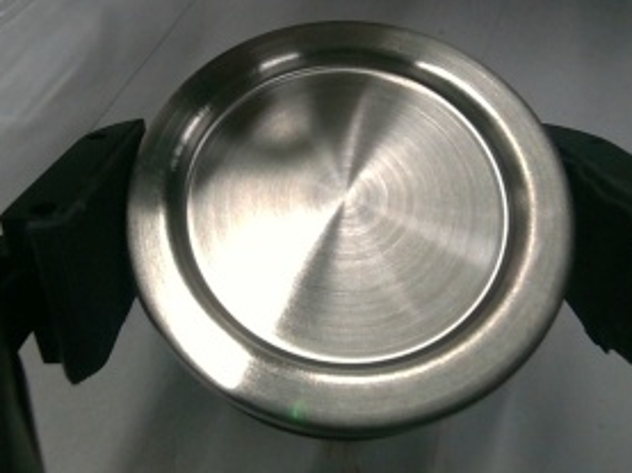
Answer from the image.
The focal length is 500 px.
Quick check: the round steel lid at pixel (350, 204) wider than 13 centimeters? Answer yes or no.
No
